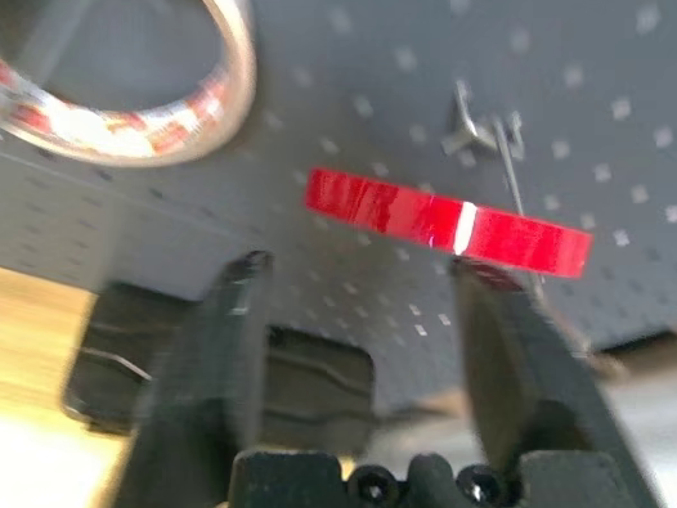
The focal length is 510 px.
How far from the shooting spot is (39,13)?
147 millimetres

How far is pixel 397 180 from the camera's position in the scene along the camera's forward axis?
0.223 metres

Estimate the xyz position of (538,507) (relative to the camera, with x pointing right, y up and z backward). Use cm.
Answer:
(2.4, -3.1, -6.3)

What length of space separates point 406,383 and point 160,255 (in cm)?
28.1

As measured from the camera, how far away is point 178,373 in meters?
0.087

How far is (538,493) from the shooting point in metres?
0.064

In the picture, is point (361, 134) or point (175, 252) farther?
point (175, 252)

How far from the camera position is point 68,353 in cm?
32.1

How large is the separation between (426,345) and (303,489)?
341 mm

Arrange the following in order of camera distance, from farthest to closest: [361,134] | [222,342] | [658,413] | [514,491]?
1. [658,413]
2. [361,134]
3. [222,342]
4. [514,491]

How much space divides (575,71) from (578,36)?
0.047 feet

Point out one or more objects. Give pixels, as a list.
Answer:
- thin red tape ring (447, 221)

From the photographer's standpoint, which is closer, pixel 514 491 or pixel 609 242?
pixel 514 491

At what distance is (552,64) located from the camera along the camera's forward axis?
0.557ft

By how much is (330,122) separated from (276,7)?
51 mm

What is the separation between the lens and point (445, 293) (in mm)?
315

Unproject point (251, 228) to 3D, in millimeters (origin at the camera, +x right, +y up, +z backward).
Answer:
(-45, 13, -261)

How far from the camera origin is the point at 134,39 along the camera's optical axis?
0.158m
